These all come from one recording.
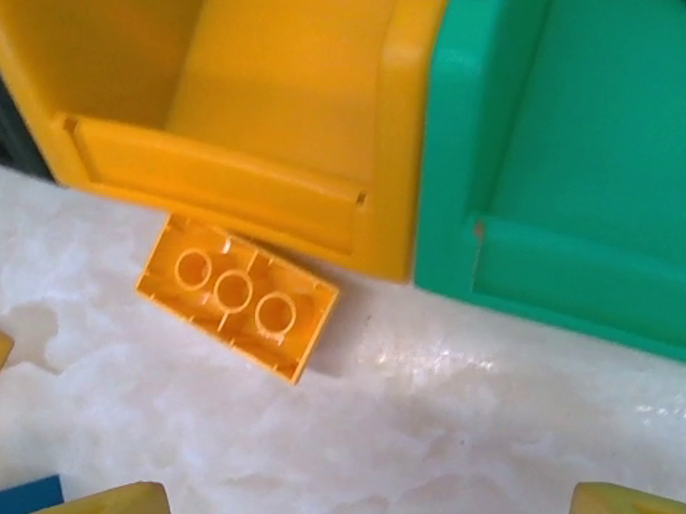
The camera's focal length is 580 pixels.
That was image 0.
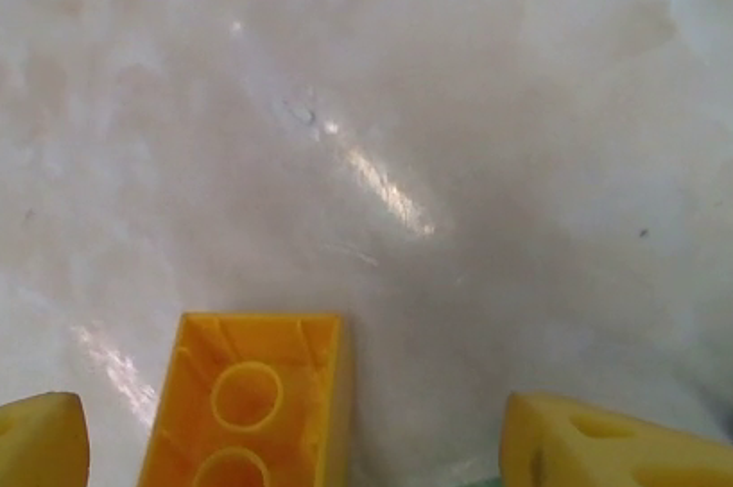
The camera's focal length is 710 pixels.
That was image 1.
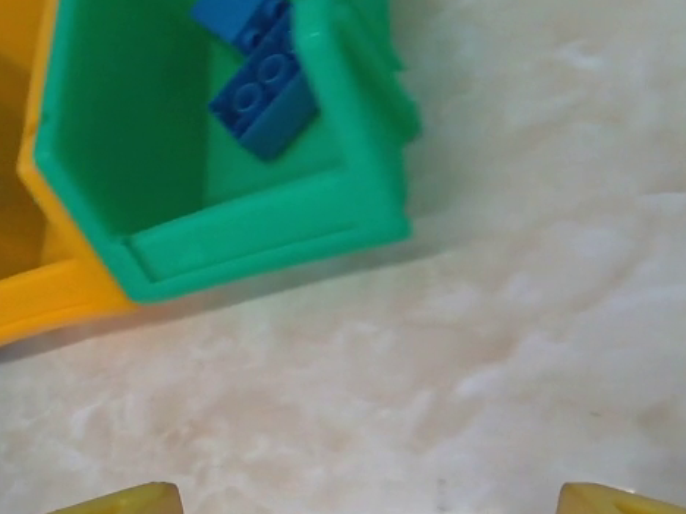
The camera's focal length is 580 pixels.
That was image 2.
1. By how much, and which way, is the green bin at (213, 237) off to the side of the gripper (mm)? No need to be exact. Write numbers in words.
left by fifty-five millimetres
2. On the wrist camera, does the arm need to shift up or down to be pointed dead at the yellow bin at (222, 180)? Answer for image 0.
up
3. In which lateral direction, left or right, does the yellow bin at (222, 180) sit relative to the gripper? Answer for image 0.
left
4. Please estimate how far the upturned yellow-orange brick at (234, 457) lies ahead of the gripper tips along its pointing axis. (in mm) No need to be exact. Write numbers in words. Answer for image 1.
sixteen millimetres
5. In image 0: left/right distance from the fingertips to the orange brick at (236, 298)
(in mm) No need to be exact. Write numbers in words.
left by forty-one millimetres
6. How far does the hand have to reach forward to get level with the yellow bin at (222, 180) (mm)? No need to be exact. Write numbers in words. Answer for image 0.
ninety millimetres
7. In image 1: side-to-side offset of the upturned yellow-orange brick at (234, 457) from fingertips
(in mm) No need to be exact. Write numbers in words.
left by ten millimetres
